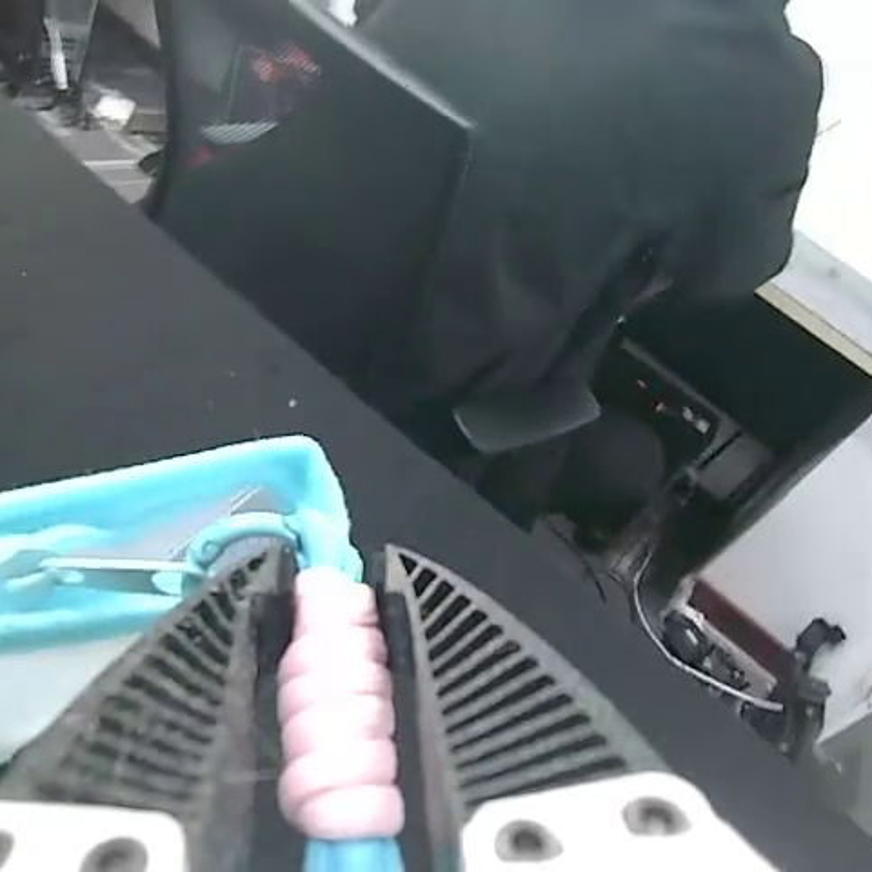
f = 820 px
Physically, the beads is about 1.5 inches in length.
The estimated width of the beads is 0.6 inches.
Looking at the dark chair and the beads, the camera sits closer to the beads.
